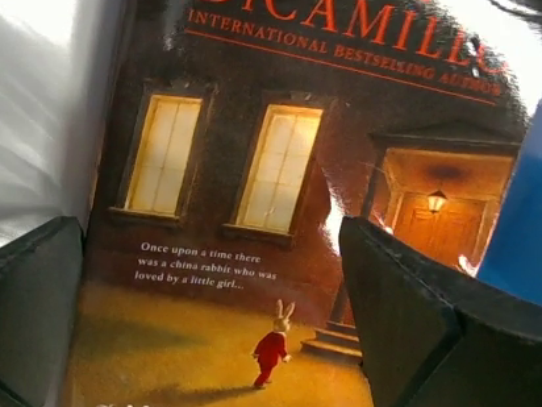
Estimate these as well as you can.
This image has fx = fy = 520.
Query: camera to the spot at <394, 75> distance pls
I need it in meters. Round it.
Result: 0.15 meters from the camera.
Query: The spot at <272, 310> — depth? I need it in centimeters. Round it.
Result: Approximately 16 centimeters.
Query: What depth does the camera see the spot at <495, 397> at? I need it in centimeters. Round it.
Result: The spot at <495, 397> sits about 7 centimeters away.
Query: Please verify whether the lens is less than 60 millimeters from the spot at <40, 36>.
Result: nope
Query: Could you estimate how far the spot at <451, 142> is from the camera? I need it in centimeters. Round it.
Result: Close to 16 centimeters.
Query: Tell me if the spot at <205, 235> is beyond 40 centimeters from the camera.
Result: nope
